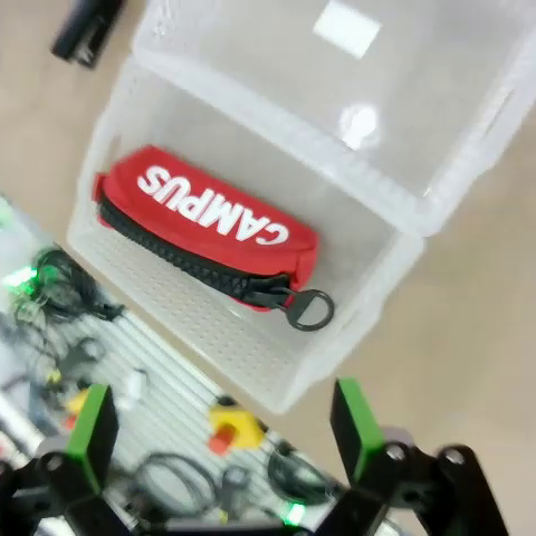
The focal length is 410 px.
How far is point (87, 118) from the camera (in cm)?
45.0
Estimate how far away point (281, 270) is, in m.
0.317
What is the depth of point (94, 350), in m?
0.785
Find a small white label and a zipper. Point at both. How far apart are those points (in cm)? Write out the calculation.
Small white label: at (347, 28), depth: about 29.0 cm
Zipper: at (258, 290), depth: about 31.7 cm
Offset in the image plane: about 23.6 cm
Depth offset = 31.7 - 29.0 = 2.7 cm
Distance = sqrt(offset in the image plane^2 + depth offset^2) = sqrt(23.6^2 + 2.7^2) = 23.8 cm
